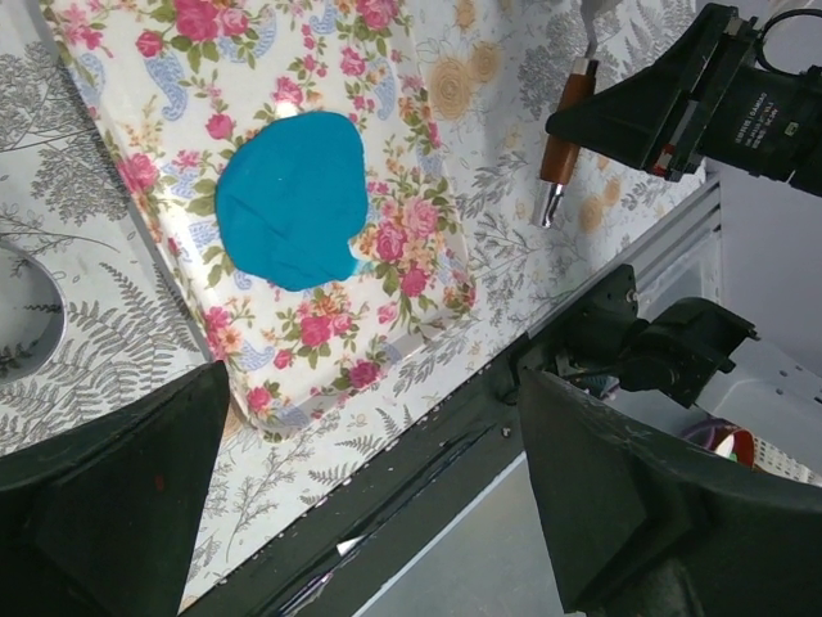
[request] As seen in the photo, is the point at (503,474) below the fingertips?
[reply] yes
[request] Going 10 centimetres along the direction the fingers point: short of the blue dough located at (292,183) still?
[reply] yes
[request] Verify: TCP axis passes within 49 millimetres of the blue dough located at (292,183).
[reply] no
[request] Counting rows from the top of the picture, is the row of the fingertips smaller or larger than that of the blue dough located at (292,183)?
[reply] larger
